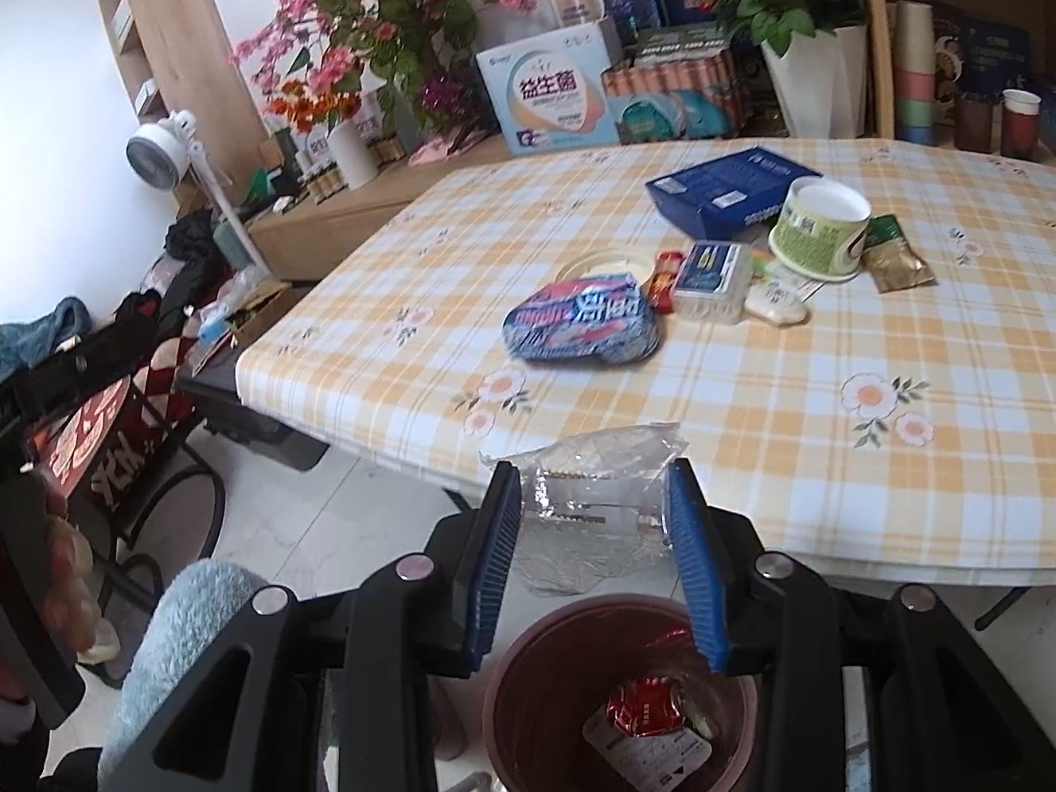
If the photo is rotated 90 degrees clockwise, which ends up farther right: the crushed red can at (642, 705) or the green paper cup at (820, 234)? The green paper cup
In image coordinates where x increases rightward, what sign, positive or negative, does the horizontal displacement from the crushed red can at (642, 705) to the green paper cup at (820, 234) have? Positive
A person stands opposite the camera, facing it. Is 'reach left from the crushed blue can at (602, 317)' the right advice for getting the green paper cup at (820, 234)? Yes
If the screen darkens row by row starting at the top, which of the green paper cup at (820, 234) or the crushed red can at (642, 705) goes dark first? The green paper cup
